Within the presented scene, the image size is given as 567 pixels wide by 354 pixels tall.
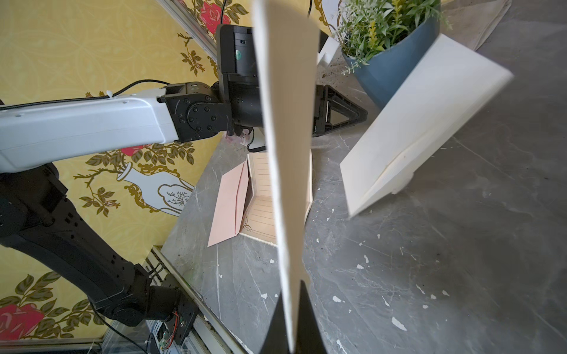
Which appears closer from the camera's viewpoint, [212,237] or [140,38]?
[212,237]

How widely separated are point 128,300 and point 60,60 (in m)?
0.60

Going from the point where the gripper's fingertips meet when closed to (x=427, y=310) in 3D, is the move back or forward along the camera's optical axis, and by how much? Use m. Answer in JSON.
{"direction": "forward", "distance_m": 0.127}

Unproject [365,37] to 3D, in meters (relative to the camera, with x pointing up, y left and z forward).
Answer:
(0.188, -0.108, 0.283)

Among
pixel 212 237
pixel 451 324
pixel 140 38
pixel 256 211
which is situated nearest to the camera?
pixel 451 324

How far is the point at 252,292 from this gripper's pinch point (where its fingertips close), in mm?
318

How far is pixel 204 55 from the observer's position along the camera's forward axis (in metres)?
0.78

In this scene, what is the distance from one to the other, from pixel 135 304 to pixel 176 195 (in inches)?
16.18

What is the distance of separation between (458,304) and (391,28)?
0.32 m

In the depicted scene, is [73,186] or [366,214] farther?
[73,186]

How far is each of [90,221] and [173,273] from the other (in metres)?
0.30

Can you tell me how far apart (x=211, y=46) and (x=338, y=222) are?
803mm

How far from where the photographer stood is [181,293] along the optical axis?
1.556 ft

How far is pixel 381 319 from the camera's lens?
24.2 cm

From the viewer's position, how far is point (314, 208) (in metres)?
0.37

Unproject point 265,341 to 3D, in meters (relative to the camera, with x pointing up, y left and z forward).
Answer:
(-0.047, 0.007, 0.062)

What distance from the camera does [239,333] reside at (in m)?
0.35

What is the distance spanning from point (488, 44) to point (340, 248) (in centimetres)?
38.4

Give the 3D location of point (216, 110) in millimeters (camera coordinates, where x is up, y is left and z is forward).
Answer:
(79, 92, 248)

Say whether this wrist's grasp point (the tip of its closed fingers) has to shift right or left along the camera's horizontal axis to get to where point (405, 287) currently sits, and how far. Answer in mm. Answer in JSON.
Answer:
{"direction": "right", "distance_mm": 140}

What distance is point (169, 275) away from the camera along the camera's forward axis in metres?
0.54

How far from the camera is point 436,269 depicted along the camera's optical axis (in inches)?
9.15

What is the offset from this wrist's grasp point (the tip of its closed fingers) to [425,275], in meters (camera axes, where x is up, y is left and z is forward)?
(-0.057, -0.161, 0.141)

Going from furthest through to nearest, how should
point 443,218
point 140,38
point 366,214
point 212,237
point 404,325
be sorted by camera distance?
1. point 140,38
2. point 212,237
3. point 366,214
4. point 443,218
5. point 404,325

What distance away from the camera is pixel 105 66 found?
0.58 metres

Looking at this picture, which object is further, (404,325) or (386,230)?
(386,230)

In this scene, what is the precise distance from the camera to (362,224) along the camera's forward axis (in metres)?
0.31
